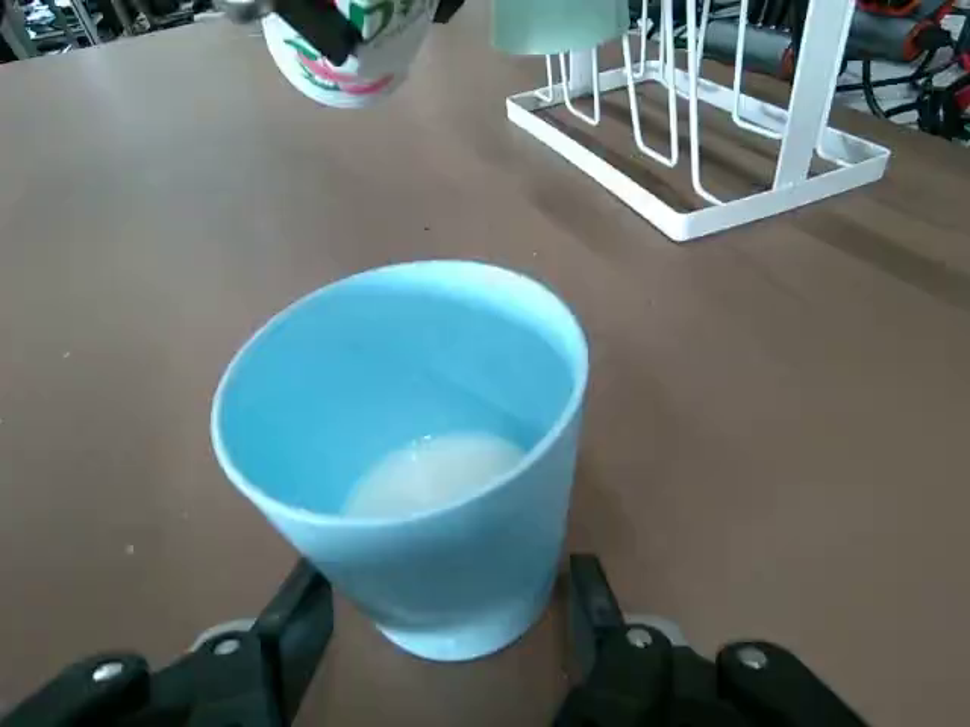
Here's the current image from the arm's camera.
the move, not forward, that aims the claw at the light-blue cylindrical cup located at column 416, row 352 (centimetres)? 1.1 centimeters left / 5.7 centimeters up
Find the depth of the light-blue cylindrical cup located at column 416, row 352. Answer in centimetres. 16.1 centimeters
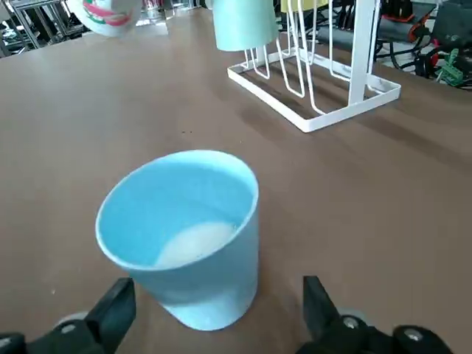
the move, not forward, that aims the claw at the light-blue cylindrical cup located at column 175, row 224 (centimetres)? 3.0 centimeters left / 2.2 centimeters up
Find the depth of the light-blue cylindrical cup located at column 175, row 224. Answer in centimetres. 18.1 centimeters
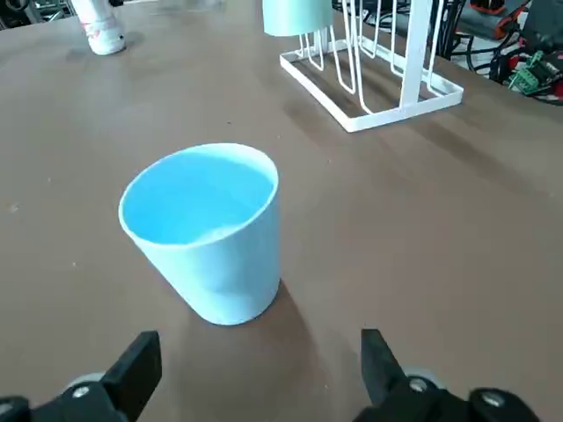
the move, not forward, that aims the claw at the light-blue cylindrical cup located at column 200, row 213 (centimetres)? 4.3 centimeters left / 4.7 centimeters up
Find the depth of the light-blue cylindrical cup located at column 200, row 213. Answer in centimetres. 21.4 centimeters
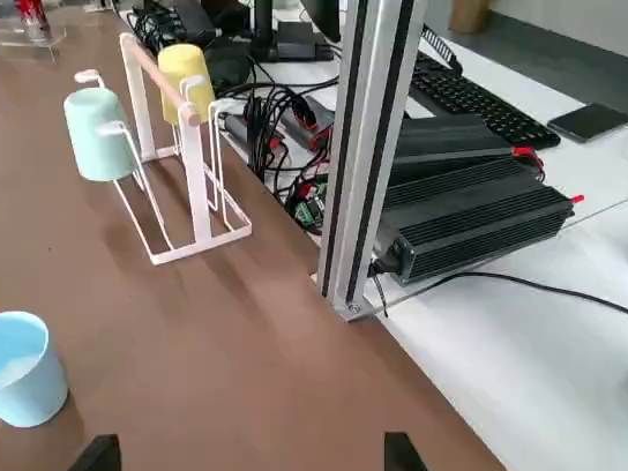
Find the depth of the light-blue cylindrical cup located at column 4, row 364. Answer in centimetres. 39.4 centimeters
